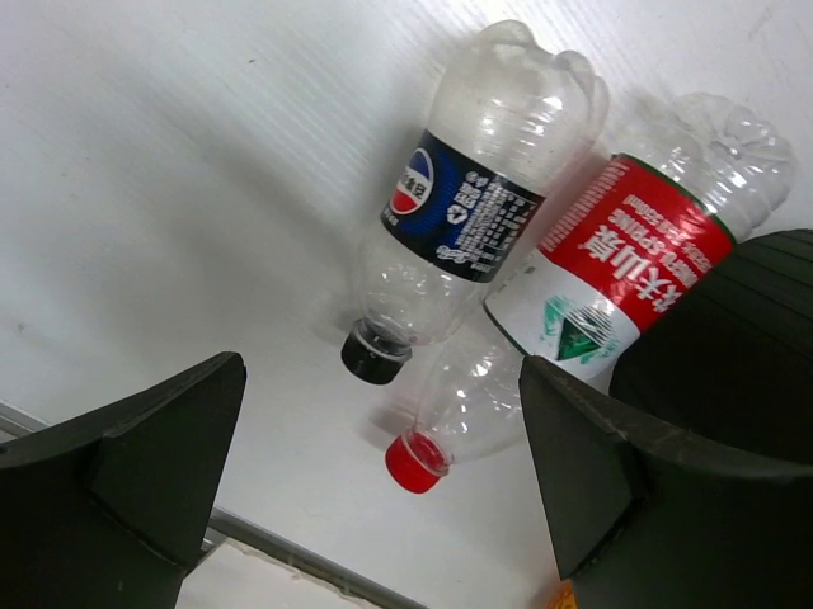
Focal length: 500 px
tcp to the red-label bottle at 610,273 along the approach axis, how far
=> About 56 mm.
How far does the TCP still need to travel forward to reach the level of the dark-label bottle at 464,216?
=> About 60 mm.
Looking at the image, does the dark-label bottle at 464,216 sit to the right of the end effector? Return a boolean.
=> True
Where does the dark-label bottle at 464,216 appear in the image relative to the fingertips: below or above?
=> Above.
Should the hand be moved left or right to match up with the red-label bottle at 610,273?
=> Right.
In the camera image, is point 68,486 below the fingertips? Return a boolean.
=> True.
